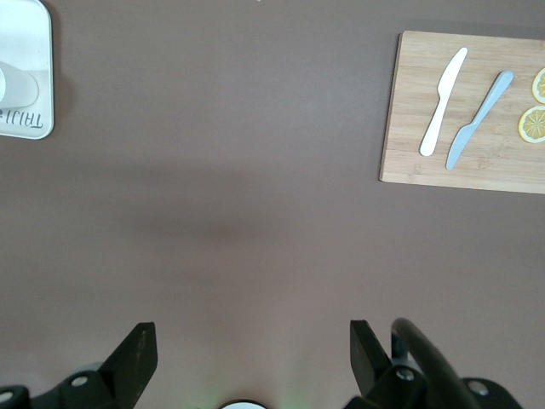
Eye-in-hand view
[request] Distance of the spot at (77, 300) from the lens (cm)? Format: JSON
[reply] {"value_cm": 63.3}
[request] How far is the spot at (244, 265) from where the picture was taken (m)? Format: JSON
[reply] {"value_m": 0.614}
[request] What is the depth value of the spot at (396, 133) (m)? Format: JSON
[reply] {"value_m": 0.547}
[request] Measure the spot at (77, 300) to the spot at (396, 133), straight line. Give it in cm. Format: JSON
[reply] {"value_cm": 66.5}
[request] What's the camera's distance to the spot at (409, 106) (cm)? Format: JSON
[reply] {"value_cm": 53.7}
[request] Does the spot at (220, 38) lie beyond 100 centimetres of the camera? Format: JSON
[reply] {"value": false}
